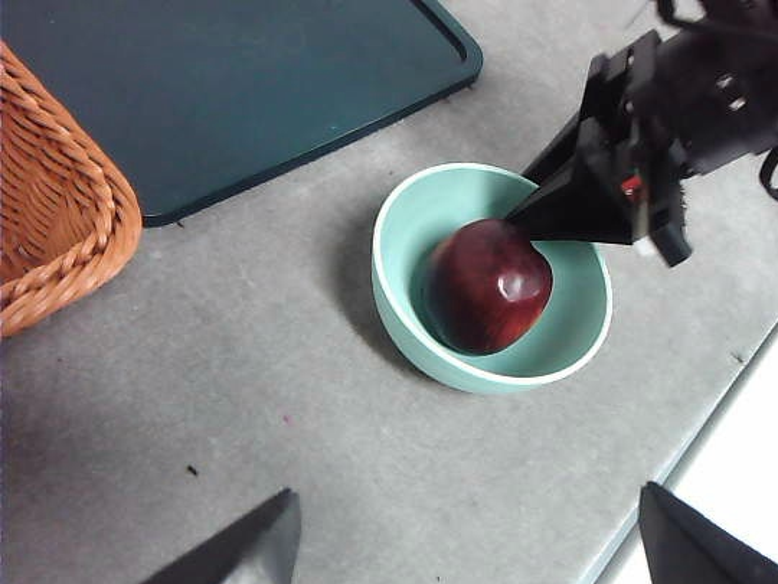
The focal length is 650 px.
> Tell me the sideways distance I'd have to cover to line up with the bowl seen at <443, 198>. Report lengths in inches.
Left by 0.6 in
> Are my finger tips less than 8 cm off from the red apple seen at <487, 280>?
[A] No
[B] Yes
A
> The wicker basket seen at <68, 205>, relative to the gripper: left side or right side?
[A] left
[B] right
A
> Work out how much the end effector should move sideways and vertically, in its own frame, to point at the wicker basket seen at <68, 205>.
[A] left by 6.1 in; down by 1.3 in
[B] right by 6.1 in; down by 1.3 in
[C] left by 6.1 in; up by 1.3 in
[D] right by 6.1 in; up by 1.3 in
C
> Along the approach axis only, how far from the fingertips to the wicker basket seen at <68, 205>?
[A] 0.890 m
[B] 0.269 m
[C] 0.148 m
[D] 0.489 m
C
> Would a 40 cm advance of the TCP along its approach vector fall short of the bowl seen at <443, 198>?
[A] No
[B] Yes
A
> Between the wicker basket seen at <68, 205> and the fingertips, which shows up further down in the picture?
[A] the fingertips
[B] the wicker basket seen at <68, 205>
A
